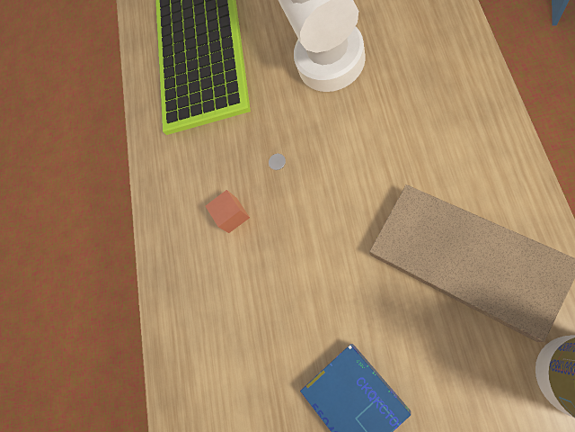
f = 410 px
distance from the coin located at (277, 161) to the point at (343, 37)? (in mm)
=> 169
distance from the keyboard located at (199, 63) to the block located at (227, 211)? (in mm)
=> 242
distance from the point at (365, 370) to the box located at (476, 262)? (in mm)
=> 159
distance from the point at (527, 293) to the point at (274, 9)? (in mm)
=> 504
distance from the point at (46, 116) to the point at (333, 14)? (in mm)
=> 1995
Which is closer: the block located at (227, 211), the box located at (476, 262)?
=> box
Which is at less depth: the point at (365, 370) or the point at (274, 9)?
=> point at (365, 370)
